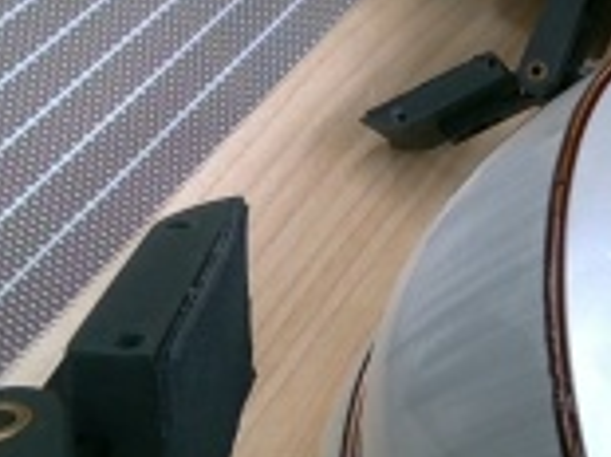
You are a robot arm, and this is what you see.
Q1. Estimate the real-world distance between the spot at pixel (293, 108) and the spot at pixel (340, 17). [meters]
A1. The straight-line distance between the spot at pixel (293, 108) and the spot at pixel (340, 17) is 0.036 metres.

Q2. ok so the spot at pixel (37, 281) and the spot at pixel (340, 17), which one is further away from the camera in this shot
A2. Of the spot at pixel (37, 281) and the spot at pixel (340, 17), the one sitting further away is the spot at pixel (340, 17).

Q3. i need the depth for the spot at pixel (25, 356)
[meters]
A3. From where the picture was taken, the spot at pixel (25, 356) is about 0.197 metres away.

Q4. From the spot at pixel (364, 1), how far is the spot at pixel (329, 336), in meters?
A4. The 3D distance between the spot at pixel (364, 1) and the spot at pixel (329, 336) comes to 0.107 metres.

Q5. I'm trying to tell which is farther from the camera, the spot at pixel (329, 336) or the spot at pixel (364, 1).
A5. Of the spot at pixel (329, 336) and the spot at pixel (364, 1), the one farther from the camera is the spot at pixel (364, 1).

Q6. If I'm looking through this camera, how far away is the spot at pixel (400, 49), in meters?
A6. From the lens, the spot at pixel (400, 49) is about 0.257 metres away.

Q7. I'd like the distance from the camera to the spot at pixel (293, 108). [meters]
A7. The range from the camera to the spot at pixel (293, 108) is 0.240 metres.

